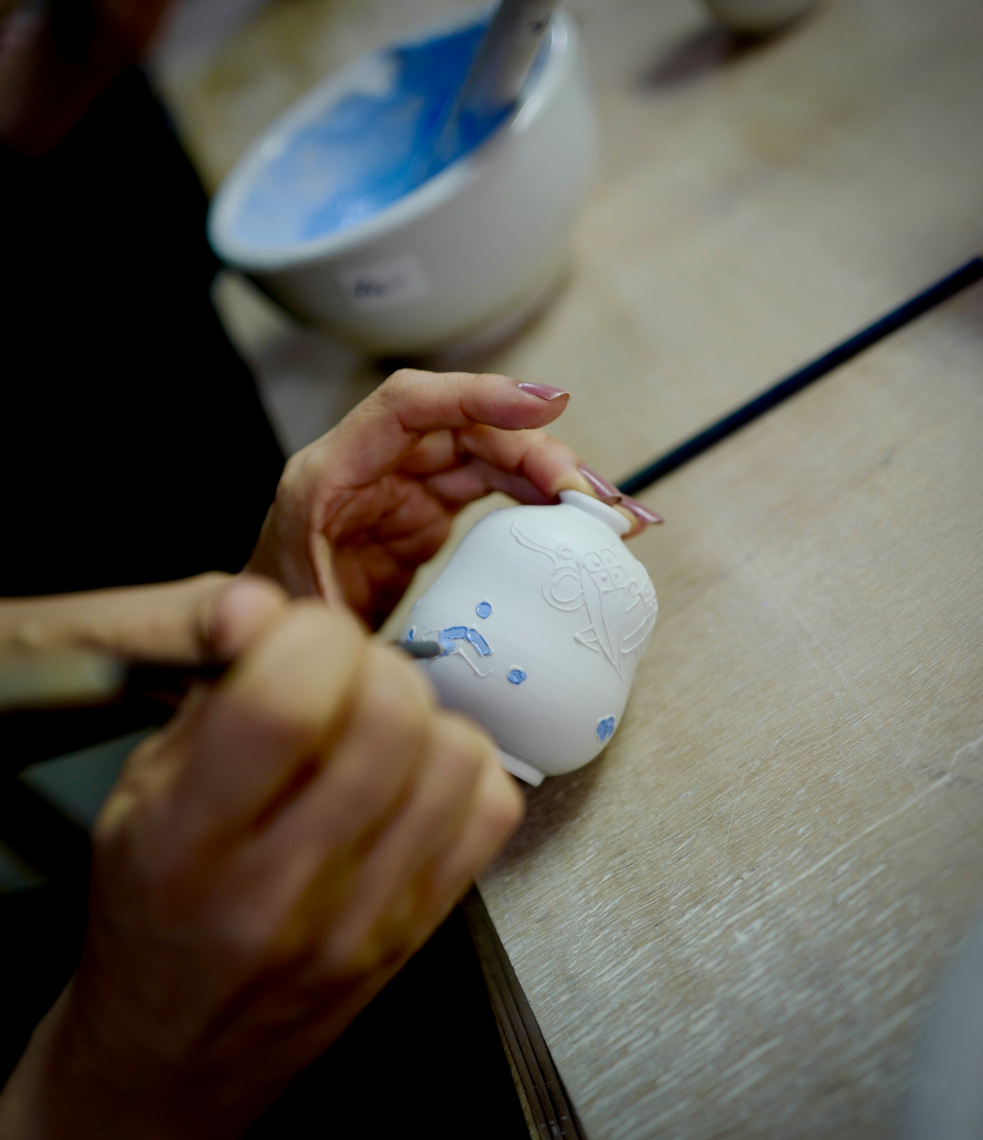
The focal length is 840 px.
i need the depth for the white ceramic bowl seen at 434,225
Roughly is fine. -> 30 centimeters
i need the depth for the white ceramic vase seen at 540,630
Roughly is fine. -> 22 centimeters
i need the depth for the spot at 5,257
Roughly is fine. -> 31 centimeters
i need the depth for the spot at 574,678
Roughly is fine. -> 22 centimeters
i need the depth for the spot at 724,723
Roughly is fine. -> 23 centimeters
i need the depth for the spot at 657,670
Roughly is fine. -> 25 centimeters
